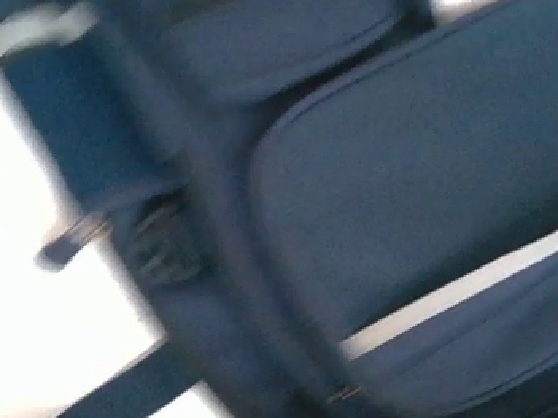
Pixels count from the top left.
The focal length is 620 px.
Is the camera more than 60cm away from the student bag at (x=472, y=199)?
no
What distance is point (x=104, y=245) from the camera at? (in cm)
26.4cm
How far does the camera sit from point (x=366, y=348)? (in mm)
259mm
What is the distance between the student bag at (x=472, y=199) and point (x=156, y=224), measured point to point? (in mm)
140mm
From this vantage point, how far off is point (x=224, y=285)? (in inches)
10.4in
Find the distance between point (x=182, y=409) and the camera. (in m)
0.289m
